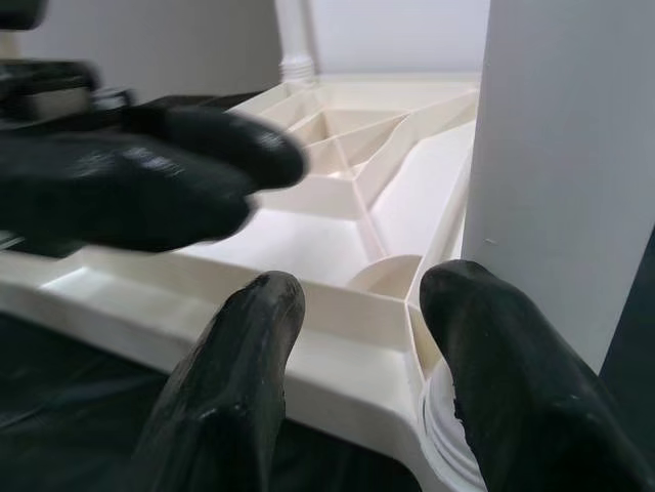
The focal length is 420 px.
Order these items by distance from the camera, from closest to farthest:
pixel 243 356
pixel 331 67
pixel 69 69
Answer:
1. pixel 243 356
2. pixel 69 69
3. pixel 331 67

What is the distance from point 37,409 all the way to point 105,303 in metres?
0.06

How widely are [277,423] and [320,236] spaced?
0.21 metres

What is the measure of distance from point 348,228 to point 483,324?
21.1cm

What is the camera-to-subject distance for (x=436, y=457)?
113mm

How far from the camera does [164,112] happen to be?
0.438 ft

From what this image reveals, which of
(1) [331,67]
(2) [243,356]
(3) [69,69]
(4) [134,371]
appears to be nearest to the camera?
(2) [243,356]

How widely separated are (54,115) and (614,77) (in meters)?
0.15

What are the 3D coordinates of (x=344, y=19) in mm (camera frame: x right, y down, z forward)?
(21, -287, 542)

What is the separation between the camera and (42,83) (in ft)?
0.41

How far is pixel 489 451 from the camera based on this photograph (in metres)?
0.07

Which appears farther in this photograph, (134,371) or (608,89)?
(134,371)

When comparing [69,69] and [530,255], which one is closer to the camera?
[530,255]

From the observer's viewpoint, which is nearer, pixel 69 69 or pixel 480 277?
pixel 480 277

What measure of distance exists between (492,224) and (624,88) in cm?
3.3

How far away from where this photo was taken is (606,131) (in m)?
0.07

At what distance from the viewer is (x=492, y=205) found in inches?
3.46

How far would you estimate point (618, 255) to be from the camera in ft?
0.26

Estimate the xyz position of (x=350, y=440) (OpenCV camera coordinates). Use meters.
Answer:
(0.009, 0.079, 0.165)

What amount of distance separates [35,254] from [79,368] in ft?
0.49

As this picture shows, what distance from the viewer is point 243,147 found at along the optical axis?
136mm

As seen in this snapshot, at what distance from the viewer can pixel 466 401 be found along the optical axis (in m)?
0.07

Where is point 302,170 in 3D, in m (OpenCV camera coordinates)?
(-0.008, -0.023, 0.137)
